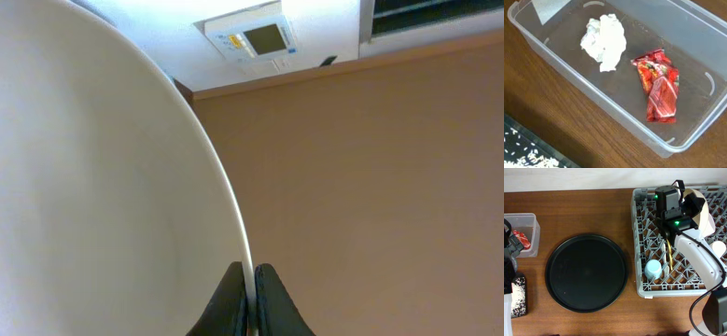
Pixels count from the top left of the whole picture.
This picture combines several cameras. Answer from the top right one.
required jaw opening for the crumpled white tissue at <603, 40>: 7.2cm.
the red wrapper at <659, 84> depth (from camera): 43.4cm.
